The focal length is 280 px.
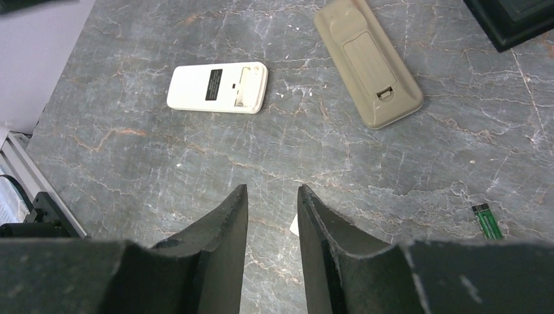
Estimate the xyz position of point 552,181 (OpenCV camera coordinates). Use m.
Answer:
(0.183, 0.016, 0.186)

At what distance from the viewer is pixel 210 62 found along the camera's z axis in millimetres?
348

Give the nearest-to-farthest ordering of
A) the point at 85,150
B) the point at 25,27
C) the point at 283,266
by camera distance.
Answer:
the point at 283,266 → the point at 85,150 → the point at 25,27

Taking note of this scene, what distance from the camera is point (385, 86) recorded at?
0.223m

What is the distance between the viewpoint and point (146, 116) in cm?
38.4

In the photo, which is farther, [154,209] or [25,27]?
[25,27]

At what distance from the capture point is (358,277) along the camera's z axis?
0.049 metres

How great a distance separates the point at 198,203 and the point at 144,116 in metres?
0.160

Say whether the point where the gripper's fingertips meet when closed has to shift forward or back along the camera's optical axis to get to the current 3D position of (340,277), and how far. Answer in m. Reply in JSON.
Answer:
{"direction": "back", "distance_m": 0.094}

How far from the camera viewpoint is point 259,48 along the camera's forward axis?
1.039 ft

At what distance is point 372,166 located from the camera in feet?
0.783

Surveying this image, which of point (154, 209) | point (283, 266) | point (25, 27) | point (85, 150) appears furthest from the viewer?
point (25, 27)

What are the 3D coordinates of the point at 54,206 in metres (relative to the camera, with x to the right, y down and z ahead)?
(-0.347, 0.076, 0.439)

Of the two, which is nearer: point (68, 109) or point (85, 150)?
point (85, 150)

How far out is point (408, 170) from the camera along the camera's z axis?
226 mm

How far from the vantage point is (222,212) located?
10.3 centimetres

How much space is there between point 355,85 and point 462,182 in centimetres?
11.1

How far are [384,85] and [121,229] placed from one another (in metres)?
0.354

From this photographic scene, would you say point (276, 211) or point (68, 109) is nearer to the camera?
point (276, 211)

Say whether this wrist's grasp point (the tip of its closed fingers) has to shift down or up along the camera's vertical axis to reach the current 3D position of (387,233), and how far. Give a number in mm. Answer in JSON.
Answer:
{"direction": "down", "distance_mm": 44}

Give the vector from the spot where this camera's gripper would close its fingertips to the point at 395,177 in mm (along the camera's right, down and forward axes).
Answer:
(99, -1, 80)

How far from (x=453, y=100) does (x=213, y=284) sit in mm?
230

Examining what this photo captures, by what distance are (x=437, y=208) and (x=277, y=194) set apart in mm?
136

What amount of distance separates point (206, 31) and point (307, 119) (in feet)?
0.635

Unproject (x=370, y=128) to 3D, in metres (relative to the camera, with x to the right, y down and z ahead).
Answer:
(0.082, -0.026, 0.245)

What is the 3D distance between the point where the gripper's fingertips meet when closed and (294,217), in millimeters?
120

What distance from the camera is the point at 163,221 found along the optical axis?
336mm
